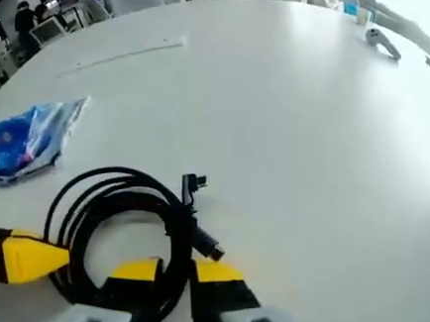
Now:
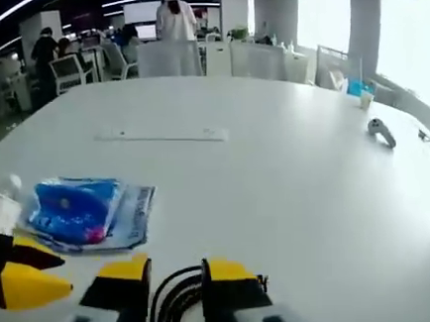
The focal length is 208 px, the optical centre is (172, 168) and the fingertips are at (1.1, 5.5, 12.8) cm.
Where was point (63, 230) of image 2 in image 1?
[4, 163]
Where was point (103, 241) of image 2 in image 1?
[31, 162]
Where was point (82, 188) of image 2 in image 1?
[19, 117]
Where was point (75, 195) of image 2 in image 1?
[14, 126]
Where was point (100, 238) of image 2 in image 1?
[28, 160]
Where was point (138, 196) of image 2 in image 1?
[70, 110]
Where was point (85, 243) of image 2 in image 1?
[18, 169]
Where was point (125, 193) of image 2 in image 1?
[60, 111]
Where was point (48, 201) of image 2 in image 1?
out of view
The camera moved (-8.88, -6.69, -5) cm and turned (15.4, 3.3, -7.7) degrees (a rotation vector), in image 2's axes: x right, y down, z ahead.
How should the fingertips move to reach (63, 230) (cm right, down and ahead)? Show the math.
In image 1: (4, 163)
Lens distortion: too large to triangulate
Estimated depth: about 24.9 cm
Right of the camera: about -14.9 cm
Down from the camera: about 8.6 cm
Offset = (right, down, depth) - fingertips = (-14.9, 8.6, 24.9) - (1.1, 5.5, 12.8) = (-16.0, 3.1, 12.1) cm
Between the fingers? no
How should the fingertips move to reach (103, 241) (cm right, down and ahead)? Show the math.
In image 1: (31, 162)
Lens distortion: too large to triangulate
Estimated depth: about 23.8 cm
Right of the camera: about -8.6 cm
Down from the camera: about 9.1 cm
Offset = (right, down, depth) - fingertips = (-8.6, 9.1, 23.8) - (1.1, 5.5, 12.8) = (-9.7, 3.6, 11.0) cm
Between the fingers? no
